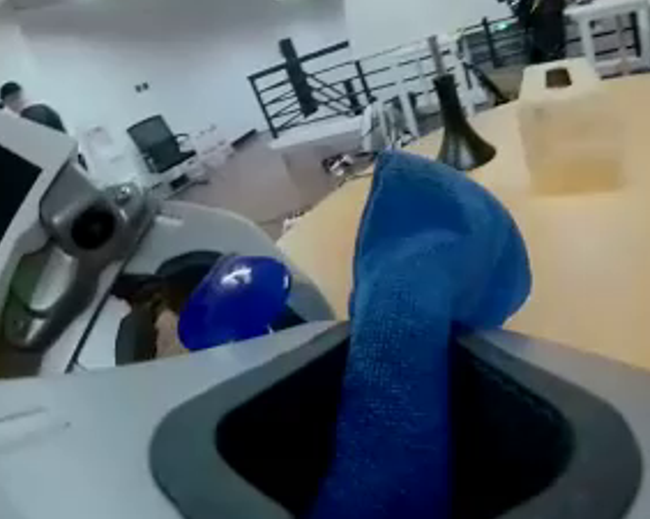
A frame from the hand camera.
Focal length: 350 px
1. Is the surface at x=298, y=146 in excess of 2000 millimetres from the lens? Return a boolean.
true
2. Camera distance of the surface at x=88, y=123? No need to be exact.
About 345 centimetres.
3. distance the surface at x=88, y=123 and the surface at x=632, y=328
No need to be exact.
The distance is about 456 centimetres.
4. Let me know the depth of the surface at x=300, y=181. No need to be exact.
Maybe 304 centimetres.
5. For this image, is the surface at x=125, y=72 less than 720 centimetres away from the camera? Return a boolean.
true
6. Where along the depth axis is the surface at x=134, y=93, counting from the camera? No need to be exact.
It's 373 centimetres away.
